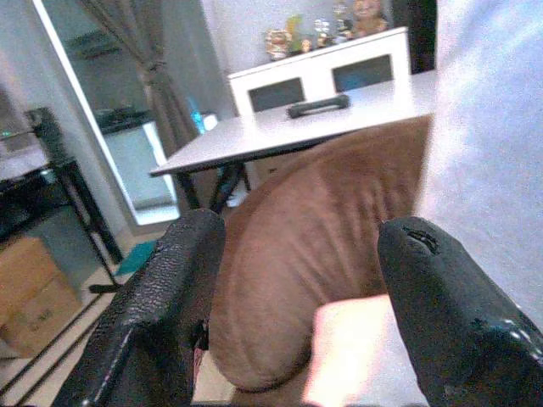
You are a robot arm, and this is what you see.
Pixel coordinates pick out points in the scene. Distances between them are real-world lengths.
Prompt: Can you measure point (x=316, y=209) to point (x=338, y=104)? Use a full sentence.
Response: From point (x=316, y=209) to point (x=338, y=104) it is 19.9 inches.

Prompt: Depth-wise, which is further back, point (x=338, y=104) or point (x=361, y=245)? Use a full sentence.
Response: Between point (x=338, y=104) and point (x=361, y=245), the greater distance from the camera belongs to point (x=338, y=104).

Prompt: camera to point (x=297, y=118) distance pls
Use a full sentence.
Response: In this image, the depth of point (x=297, y=118) is roughly 43.2 inches.

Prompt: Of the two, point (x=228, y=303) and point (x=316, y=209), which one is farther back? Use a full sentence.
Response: Comparing point (x=228, y=303) with point (x=316, y=209), the object at greater depth is point (x=316, y=209).

